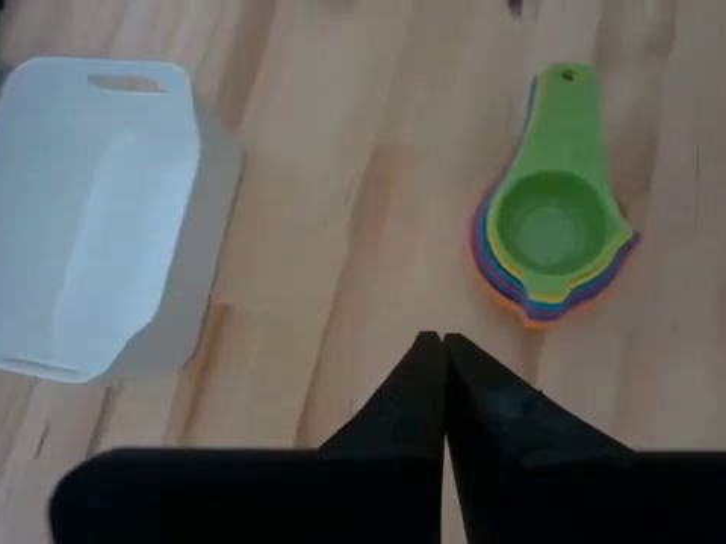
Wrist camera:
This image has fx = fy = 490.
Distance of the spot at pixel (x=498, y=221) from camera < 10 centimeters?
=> No
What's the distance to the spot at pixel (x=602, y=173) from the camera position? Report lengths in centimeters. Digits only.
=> 23
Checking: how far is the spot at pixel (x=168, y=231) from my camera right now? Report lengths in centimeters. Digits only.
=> 37
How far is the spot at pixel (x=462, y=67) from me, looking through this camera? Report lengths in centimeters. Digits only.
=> 34
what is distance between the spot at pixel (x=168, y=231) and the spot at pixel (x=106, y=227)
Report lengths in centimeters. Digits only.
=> 5
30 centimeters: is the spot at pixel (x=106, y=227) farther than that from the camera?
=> Yes
